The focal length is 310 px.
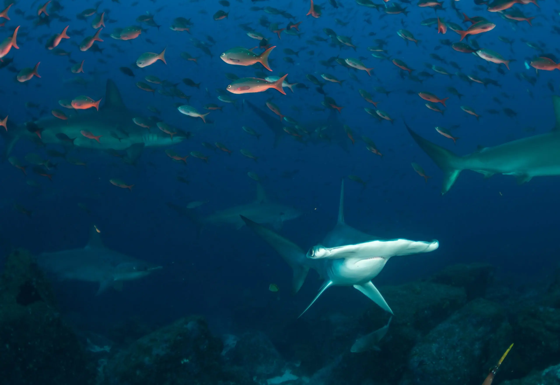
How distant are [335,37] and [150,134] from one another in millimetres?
6137

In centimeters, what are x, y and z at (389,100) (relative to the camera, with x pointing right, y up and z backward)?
(2604, 2194, -7394)

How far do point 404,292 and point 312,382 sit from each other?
2.34 m

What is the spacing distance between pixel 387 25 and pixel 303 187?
31.3 m

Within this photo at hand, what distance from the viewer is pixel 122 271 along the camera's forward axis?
8.23 m

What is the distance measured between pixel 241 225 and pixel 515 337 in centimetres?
797

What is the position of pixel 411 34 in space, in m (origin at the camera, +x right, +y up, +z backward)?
(3.49, 4.17, -8.19)

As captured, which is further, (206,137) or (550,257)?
(206,137)

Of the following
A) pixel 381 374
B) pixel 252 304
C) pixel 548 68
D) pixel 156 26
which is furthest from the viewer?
pixel 252 304

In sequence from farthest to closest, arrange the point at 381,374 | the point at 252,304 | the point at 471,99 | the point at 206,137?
1. the point at 471,99
2. the point at 206,137
3. the point at 252,304
4. the point at 381,374

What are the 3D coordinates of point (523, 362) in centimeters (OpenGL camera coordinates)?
(282, -196, -358)

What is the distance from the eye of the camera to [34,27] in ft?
36.9

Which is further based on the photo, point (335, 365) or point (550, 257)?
point (550, 257)

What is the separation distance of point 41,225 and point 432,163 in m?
52.5

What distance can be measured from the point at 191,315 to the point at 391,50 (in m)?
65.5

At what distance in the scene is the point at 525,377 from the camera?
10.1 ft

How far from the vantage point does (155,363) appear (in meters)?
4.37

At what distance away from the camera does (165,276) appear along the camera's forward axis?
56.6 ft

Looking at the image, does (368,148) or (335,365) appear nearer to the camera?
(335,365)

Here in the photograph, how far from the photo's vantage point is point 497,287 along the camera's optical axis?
9781 mm

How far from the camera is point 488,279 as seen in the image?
25.9 ft

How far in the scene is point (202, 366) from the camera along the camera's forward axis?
486cm

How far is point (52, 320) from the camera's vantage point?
4391 mm
